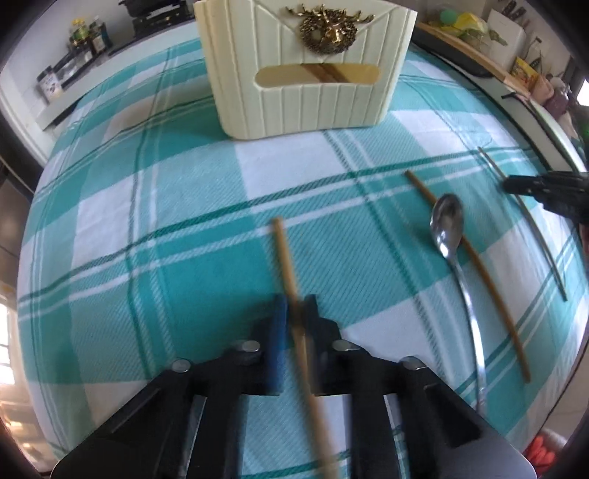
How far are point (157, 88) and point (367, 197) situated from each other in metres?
0.339

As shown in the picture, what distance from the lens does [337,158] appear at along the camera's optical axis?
6.77 inches

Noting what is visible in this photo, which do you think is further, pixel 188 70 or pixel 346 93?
pixel 188 70

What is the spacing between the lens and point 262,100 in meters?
0.145

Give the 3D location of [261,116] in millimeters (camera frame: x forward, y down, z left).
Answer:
(158, -101, 25)

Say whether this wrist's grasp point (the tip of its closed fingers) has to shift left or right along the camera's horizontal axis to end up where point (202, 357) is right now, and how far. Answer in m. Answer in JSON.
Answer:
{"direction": "left", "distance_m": 0.053}

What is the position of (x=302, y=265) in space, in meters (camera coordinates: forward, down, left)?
(0.137, 0.013, -0.006)

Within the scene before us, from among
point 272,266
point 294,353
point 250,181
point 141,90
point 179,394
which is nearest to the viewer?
point 179,394

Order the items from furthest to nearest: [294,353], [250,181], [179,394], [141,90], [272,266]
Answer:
[141,90] > [250,181] > [272,266] > [294,353] > [179,394]

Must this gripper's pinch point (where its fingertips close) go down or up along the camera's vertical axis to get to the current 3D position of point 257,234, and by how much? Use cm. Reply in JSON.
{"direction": "up", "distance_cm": 4.1}

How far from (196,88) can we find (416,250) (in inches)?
12.22

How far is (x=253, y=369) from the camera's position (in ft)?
0.241

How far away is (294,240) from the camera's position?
144 mm

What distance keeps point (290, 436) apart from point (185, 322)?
9.3cm

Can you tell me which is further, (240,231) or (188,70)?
(188,70)

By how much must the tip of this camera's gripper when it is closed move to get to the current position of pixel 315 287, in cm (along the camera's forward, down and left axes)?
(0.1, -0.9, -1.4)

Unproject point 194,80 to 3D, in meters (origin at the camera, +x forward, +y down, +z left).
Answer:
(0.240, -0.233, 0.140)

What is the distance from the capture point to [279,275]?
13.5cm

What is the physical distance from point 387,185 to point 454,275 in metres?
0.085

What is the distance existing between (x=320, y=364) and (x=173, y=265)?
0.112 meters

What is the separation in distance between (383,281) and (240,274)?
8.8 centimetres

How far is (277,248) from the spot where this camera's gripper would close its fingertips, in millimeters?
35

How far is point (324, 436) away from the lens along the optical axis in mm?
95

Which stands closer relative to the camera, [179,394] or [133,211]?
[179,394]

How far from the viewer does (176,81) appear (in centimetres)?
24.3

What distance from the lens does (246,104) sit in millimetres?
145

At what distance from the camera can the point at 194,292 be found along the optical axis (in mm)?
129
